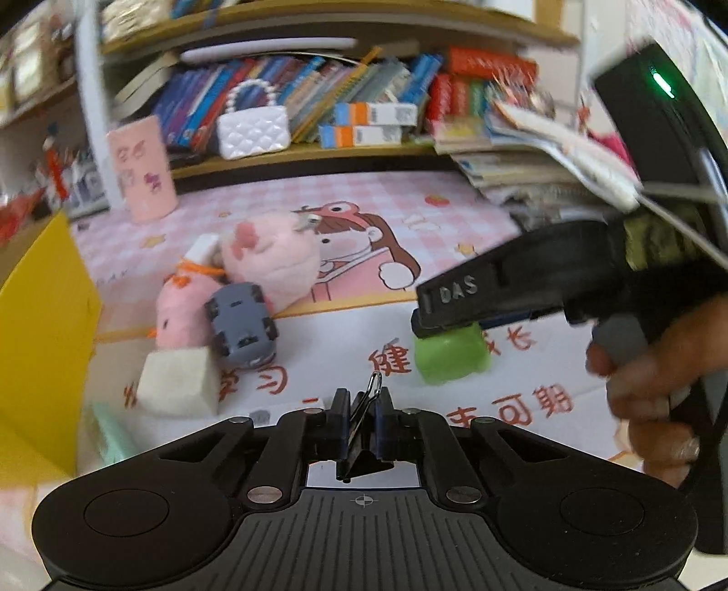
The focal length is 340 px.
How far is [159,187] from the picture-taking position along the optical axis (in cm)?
42.6

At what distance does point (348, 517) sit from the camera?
0.178 feet

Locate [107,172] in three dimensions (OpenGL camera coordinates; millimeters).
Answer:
(-484, 264, -458)

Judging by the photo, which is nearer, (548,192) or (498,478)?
(498,478)

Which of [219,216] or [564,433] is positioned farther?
[219,216]

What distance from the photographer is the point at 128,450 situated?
15.9 centimetres

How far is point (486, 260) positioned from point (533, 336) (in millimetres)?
189

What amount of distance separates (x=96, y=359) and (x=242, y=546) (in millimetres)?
297

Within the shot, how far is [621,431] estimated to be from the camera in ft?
0.617

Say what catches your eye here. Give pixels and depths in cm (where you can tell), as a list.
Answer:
- yellow box [41,337]
- grey toy car [240,325]: 21.7 cm
- black binder clip [364,423]: 12.1 cm
- cream foam block [179,382]: 19.3 cm

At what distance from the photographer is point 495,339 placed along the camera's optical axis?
0.860 ft

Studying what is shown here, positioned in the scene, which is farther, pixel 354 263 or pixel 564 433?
pixel 354 263

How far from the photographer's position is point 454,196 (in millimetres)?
487

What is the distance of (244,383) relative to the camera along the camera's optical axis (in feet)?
0.750

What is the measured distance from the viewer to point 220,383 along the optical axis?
0.722ft

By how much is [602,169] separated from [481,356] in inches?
14.29

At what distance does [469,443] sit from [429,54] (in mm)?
704

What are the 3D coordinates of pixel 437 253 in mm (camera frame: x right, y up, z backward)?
(77, 65, -359)
